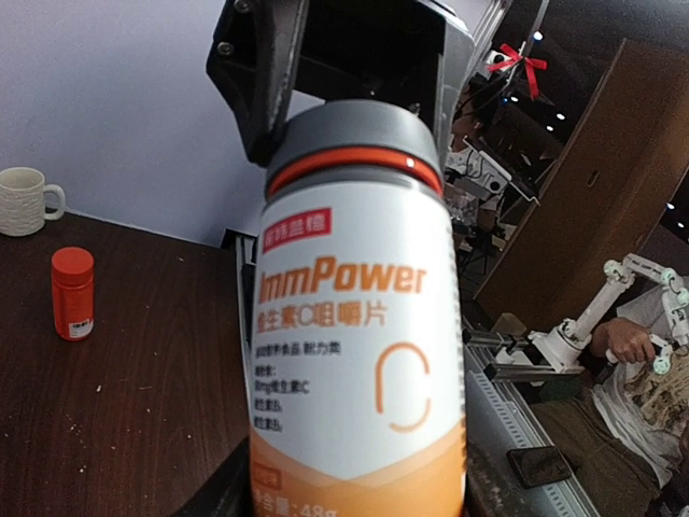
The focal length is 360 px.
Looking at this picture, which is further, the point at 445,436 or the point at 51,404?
the point at 51,404

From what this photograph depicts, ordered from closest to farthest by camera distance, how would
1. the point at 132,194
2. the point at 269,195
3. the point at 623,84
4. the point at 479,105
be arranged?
the point at 269,195
the point at 132,194
the point at 479,105
the point at 623,84

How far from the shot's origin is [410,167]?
80 mm

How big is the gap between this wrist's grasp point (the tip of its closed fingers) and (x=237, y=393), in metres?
0.377

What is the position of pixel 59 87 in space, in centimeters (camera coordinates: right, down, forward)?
(-53.6, -33.2, 45.2)

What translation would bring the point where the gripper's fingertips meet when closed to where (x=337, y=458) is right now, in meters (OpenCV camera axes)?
(-0.004, -0.020, -0.035)

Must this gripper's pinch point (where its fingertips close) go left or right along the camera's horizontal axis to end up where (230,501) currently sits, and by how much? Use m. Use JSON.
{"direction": "left", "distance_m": 0.028}

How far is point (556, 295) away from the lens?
243.9 cm

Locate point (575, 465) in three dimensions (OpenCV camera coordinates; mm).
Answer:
(463, 409, 585)

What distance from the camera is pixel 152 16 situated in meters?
0.450

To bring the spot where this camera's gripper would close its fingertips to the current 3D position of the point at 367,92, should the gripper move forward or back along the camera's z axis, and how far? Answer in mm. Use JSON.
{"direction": "forward", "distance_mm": 63}

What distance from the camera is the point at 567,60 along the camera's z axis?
131.85 inches

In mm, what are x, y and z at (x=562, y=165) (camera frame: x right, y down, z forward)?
(1781, -891, 2661)

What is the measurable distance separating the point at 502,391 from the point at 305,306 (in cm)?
74.4

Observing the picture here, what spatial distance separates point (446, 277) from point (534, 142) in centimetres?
462.2

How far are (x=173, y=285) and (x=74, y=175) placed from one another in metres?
0.333

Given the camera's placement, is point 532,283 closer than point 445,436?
No

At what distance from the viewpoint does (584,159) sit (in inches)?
96.28

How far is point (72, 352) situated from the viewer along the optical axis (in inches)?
13.34

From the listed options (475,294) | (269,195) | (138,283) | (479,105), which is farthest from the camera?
(475,294)

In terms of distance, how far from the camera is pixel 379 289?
68mm

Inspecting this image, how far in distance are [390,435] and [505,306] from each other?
3.124 meters

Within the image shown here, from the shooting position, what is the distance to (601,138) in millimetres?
2312

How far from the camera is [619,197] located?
2.085m

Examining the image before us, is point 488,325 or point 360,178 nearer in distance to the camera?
point 360,178

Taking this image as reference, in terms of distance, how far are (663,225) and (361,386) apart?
3302 millimetres
